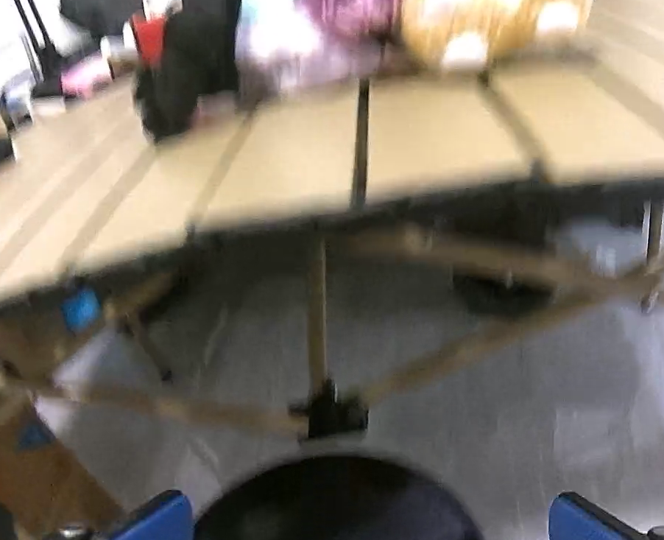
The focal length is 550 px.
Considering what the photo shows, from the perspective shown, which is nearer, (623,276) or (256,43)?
(623,276)

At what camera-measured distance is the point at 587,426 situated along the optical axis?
2.044 ft

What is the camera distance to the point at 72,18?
1047mm

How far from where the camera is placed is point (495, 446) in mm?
639

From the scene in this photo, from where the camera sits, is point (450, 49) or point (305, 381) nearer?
point (450, 49)

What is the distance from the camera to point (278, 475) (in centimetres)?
37.1

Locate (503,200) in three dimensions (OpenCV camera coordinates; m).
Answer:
(0.051, -0.022, 0.159)

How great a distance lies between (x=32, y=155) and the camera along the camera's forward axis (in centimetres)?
46.0

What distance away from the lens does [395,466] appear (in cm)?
34.4

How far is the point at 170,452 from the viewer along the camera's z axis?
2.551 feet

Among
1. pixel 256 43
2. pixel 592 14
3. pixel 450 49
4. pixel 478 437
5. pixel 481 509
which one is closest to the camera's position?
pixel 450 49

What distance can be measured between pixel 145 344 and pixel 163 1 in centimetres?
58.4

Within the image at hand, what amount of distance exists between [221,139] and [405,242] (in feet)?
0.35

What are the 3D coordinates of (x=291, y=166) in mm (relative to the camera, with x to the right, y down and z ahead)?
(-16, -39, 206)

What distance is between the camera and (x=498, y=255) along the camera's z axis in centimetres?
25.7

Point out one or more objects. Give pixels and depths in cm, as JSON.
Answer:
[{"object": "slatted tan table", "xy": [445, 130], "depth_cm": 20.4}, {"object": "tan plush toy", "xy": [489, 2], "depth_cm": 23.7}, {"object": "round black bin", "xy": [341, 499], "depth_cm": 38.9}]

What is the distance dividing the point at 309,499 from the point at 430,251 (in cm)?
23.3

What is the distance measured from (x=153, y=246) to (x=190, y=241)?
0.051 feet
